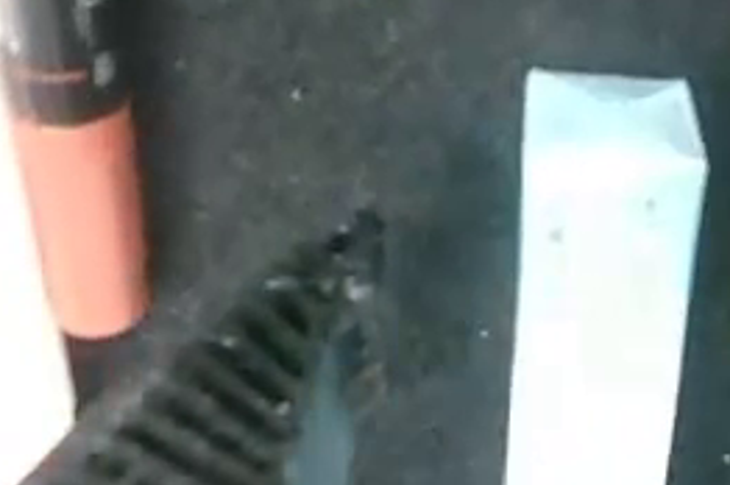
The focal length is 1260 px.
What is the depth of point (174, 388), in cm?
10.3
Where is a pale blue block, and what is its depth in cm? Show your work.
Position in the image: (603, 349)
Edges: (513, 346), (683, 355)
Size in pixels = sqrt((683 - 513)^2 + (355 - 346)^2) = 170 px
Actual size ≈ 1.6 cm
Distance = focal length * actual size / size in pixels = 1260 * 1.6 / 170 = 11.9 cm
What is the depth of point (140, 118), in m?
0.129
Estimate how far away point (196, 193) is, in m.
0.133
